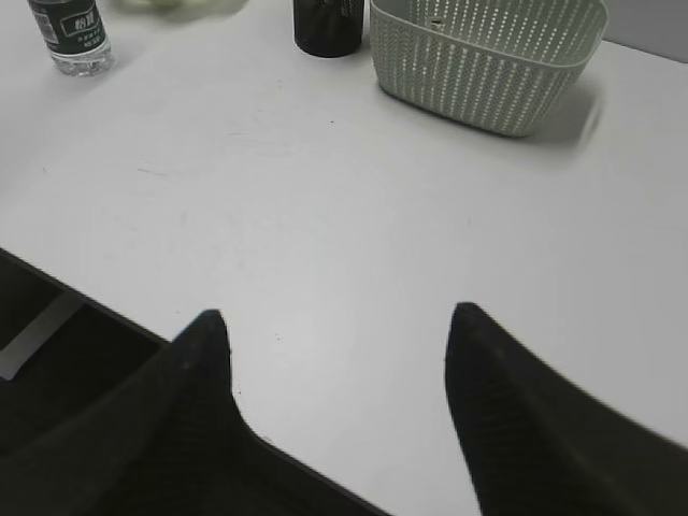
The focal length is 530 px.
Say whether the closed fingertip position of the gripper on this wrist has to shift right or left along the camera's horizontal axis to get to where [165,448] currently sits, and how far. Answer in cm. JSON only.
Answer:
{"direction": "left", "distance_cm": 2.6}

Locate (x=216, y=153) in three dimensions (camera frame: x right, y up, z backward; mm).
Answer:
(-119, 78, -486)

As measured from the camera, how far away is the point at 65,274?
0.402 m

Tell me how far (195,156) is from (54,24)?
0.607 feet

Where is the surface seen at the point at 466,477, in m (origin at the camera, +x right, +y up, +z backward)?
(0.072, -0.144, -0.319)

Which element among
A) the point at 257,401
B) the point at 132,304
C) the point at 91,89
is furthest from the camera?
the point at 91,89

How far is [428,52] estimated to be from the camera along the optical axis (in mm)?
472

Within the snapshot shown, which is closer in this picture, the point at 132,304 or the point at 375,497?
the point at 375,497

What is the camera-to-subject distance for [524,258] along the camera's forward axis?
42.2 centimetres

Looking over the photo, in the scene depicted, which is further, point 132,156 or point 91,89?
point 91,89

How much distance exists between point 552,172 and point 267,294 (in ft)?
0.922

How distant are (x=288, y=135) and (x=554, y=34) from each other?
0.960 feet

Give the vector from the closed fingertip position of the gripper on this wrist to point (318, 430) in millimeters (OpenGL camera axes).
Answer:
(-16, -96, -213)

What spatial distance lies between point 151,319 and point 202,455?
0.303 m

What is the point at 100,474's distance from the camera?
63 mm

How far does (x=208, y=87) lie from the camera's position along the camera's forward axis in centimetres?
54.5

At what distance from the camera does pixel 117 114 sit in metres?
0.514

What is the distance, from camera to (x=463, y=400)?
0.359ft

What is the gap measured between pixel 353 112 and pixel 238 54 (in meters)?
0.156

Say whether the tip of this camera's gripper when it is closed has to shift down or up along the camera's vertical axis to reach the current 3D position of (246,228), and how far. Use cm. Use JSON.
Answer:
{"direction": "up", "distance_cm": 3.3}

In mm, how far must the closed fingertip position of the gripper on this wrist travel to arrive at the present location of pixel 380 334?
260

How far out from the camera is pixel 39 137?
0.491m

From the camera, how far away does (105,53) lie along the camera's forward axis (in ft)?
1.791

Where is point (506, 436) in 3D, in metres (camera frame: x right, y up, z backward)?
(0.026, -0.033, -0.087)

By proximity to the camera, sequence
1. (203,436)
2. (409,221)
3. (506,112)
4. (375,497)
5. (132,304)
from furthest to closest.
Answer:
(506,112) > (409,221) > (132,304) > (375,497) > (203,436)

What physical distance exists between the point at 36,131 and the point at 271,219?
248 millimetres

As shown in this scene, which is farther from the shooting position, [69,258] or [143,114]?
[143,114]
